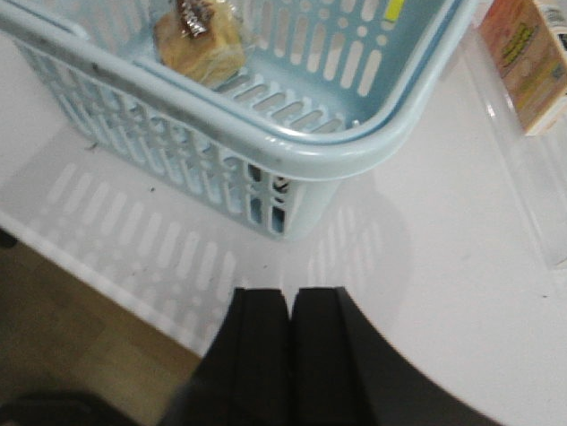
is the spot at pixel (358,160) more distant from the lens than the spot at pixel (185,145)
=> No
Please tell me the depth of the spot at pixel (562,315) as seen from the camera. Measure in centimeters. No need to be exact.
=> 38 cm
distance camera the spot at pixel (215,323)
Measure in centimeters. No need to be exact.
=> 35 cm
